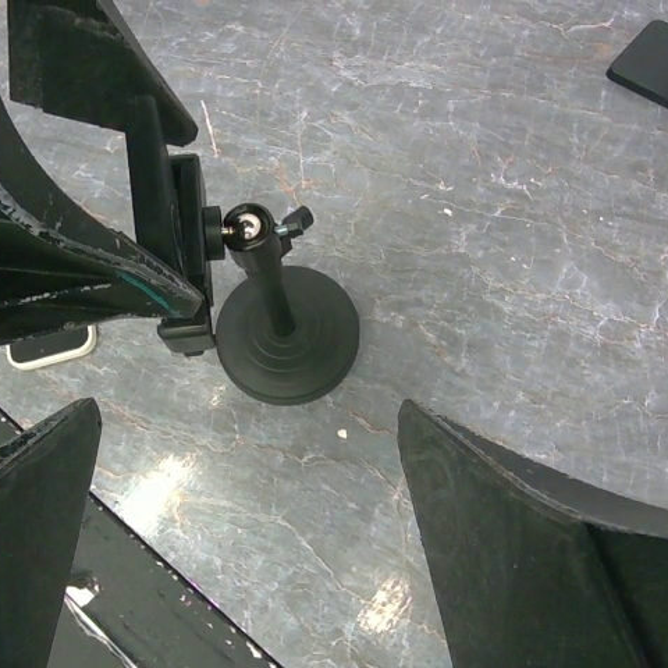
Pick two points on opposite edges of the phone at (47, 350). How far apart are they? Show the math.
Physical span ≈ 7.6 cm
Opposite edges: (8, 360), (96, 338)
Span in pixels = sqrt((96 - 8)^2 + (360 - 338)^2) = 91 px
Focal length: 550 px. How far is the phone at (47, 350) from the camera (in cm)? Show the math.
Depth = focal length * physical span / span in pixels = 550 * 7.6 / 91 = 45.9 cm
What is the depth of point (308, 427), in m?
0.406
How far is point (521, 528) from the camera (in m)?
0.081
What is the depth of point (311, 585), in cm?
37.1
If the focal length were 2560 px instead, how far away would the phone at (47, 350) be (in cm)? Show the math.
Depth = focal length * physical span / span in pixels = 2560 * 7.6 / 91 = 213.8 cm
